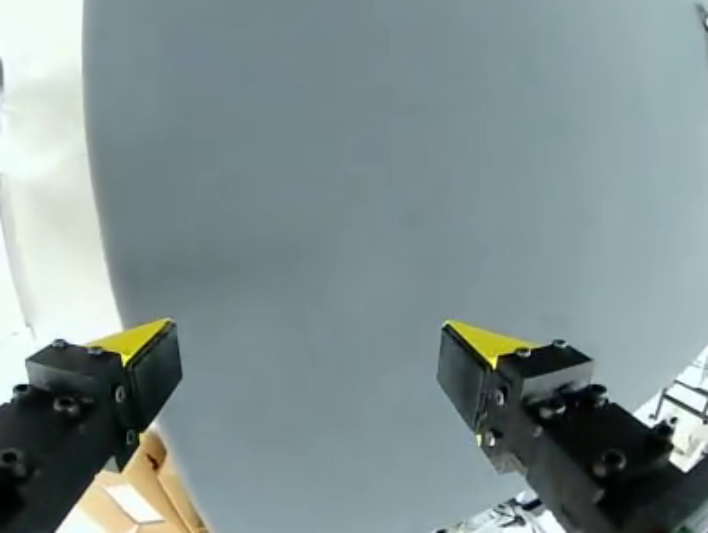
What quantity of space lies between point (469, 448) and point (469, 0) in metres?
0.437

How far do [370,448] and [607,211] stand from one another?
1.114 ft

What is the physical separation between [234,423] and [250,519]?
0.453ft

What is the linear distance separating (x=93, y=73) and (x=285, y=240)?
200 mm

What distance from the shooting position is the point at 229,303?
0.276m

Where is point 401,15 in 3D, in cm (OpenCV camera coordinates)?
(4.4, -19.7, 25.8)

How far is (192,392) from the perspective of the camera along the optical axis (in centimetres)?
28.5

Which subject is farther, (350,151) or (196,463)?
(196,463)

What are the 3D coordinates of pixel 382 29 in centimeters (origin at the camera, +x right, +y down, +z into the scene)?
(2.7, -18.2, 25.8)

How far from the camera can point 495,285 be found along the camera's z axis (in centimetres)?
32.7

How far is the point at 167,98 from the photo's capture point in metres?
0.233

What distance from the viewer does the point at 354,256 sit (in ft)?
0.952

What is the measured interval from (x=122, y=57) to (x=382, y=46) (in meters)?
0.204

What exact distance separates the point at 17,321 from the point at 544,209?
136.9 centimetres

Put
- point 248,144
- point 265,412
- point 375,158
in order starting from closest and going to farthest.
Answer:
1. point 248,144
2. point 375,158
3. point 265,412

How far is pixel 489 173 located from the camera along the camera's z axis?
0.304 metres

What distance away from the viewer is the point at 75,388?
0.208 ft

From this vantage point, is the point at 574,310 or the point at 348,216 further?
the point at 574,310

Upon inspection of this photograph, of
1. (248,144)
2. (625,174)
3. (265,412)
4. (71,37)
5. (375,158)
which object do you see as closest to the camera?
(248,144)

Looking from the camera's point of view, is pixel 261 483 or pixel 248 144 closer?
pixel 248 144

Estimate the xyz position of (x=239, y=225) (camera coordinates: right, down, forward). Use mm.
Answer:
(-82, -28, 265)

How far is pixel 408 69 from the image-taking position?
269mm

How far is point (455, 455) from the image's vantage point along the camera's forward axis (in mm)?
365
